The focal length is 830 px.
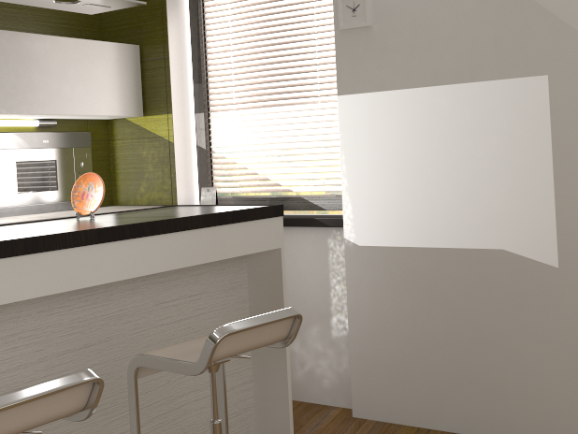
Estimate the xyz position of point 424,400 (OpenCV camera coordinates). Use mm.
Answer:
(656, 890, 4023)

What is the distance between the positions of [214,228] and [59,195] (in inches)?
76.0

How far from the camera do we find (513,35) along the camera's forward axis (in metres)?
3.58

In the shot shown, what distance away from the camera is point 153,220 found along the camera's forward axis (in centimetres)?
325

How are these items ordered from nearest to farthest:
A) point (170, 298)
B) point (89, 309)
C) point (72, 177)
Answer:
point (89, 309), point (170, 298), point (72, 177)

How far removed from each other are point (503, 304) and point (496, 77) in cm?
103

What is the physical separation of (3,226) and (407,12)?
203 centimetres

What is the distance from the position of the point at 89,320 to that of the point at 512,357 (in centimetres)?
186

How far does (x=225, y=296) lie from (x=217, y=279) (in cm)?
10

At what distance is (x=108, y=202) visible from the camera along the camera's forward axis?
5.33m

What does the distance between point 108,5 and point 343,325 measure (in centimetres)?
204

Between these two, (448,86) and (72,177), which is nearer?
(448,86)

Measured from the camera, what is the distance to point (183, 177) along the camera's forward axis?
5.08m

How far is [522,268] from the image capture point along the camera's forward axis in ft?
12.0

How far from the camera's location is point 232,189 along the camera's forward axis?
504 centimetres

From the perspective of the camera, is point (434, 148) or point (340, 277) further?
point (340, 277)

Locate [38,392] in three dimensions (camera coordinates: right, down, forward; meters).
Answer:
(-0.57, 0.40, 1.96)

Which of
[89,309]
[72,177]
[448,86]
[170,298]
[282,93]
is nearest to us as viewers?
[89,309]

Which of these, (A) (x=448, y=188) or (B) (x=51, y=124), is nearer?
(A) (x=448, y=188)

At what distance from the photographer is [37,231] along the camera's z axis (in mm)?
2994

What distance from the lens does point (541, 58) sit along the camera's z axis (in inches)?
138

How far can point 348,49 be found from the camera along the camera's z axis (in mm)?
4093

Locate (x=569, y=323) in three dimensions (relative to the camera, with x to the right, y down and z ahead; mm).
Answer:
(1219, 463, 3553)
